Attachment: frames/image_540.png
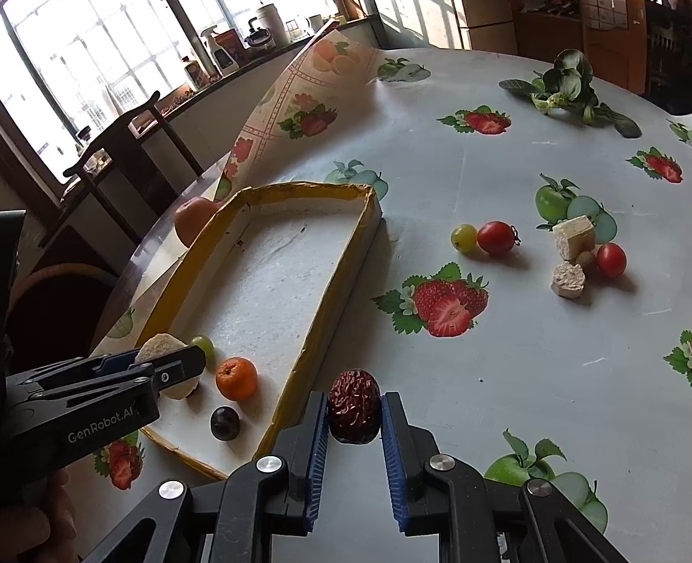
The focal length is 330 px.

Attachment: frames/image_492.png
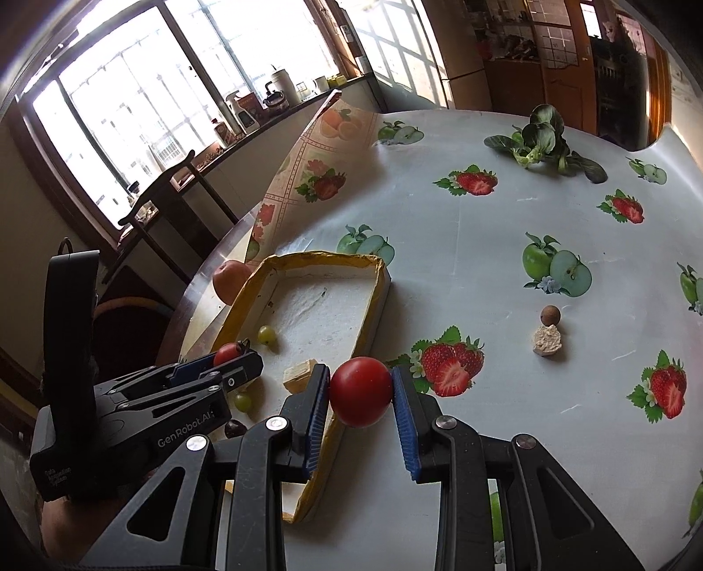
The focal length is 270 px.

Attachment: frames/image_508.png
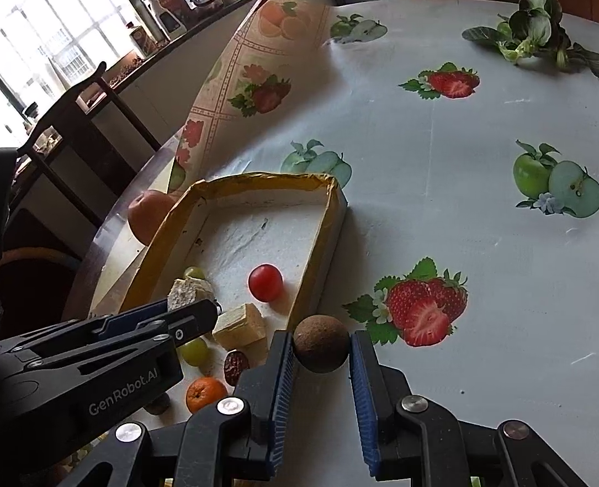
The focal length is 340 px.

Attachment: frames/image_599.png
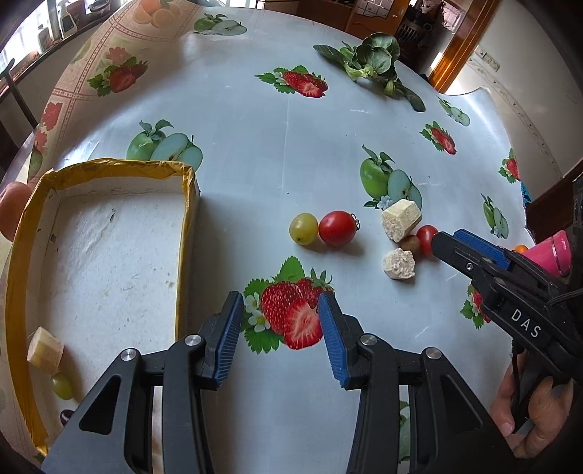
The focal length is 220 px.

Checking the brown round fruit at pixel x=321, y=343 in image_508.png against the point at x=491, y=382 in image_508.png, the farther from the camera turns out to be the point at x=491, y=382 in image_508.png.
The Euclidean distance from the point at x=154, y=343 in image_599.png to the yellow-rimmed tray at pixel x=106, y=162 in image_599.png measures 16.0 centimeters.
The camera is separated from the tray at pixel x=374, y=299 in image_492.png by 28.0 centimeters.
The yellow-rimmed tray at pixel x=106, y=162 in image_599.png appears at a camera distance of 14.7 centimeters.
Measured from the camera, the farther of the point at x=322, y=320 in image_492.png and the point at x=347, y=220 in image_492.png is the point at x=347, y=220 in image_492.png.
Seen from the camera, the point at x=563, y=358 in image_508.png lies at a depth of 16.6 centimeters.
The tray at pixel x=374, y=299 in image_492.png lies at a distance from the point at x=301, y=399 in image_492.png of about 19.3 centimeters.
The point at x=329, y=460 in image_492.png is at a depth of 21.5 centimeters.
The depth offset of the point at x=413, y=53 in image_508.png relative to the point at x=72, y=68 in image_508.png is -66.0 centimeters.
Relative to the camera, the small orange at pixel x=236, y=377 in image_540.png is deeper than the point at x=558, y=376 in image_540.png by 5.1 centimeters.
